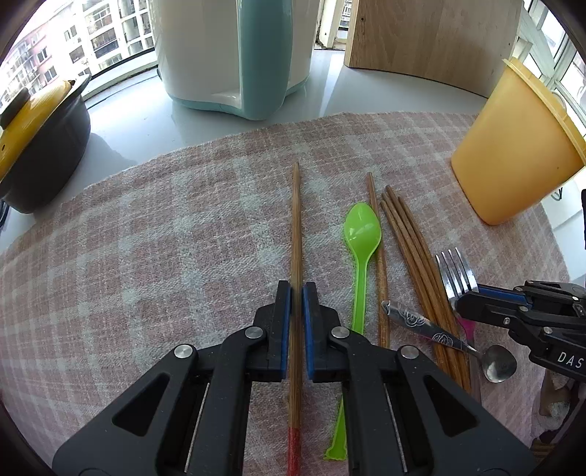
[request] Let me know the depth of point (153,88). [inches] Answer in a sentence.
[reply] The depth is 8.2 in.
[request] Let me know the depth of point (313,370). [inches] Answer in a sentence.
[reply] The depth is 2.5 in.
[request] Let me know the depth of point (392,63). [inches] Answer in a sentence.
[reply] The depth is 10.3 in.
[request] Let me know the depth of point (129,309). [inches] Answer in a sentence.
[reply] The depth is 4.2 in.
[request] Let me know the depth of point (230,266). [inches] Answer in a sentence.
[reply] The depth is 5.0 in.
[request] Let me know the depth of point (309,77). [inches] Answer in a sentence.
[reply] The depth is 9.1 in.
[request] Checking: how far is point (271,301) from my camera right now in inches? Tell me briefly.
[reply] Around 4.8 in.
